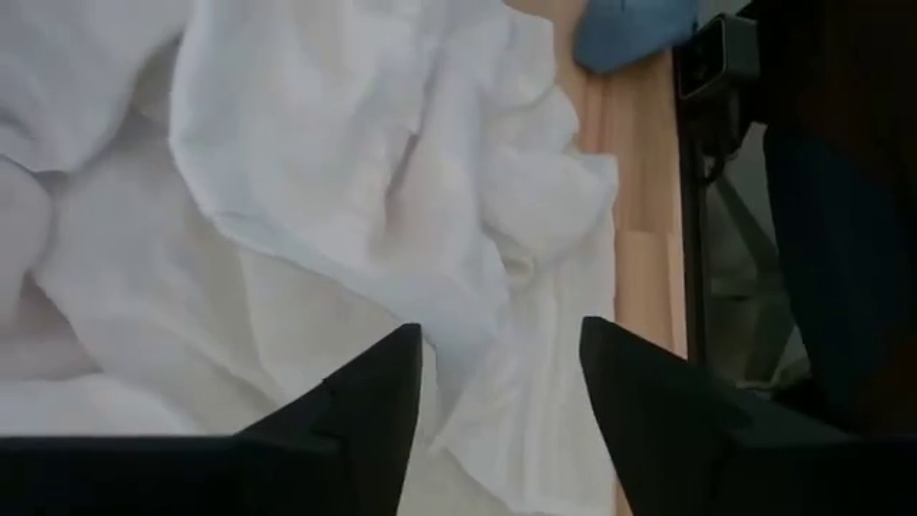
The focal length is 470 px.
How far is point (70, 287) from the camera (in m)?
0.20
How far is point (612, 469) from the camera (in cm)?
29.6
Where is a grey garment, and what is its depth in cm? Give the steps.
Location: (628, 29)
Edge pixels: (576, 36), (689, 36)
Size in pixels = 689 − 576 = 113 px
Actual size ≈ 7.9 cm
Distance = focal length × actual size ÷ size in pixels = 470 × 7.9 ÷ 113 = 32.9 cm
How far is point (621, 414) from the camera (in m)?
0.09
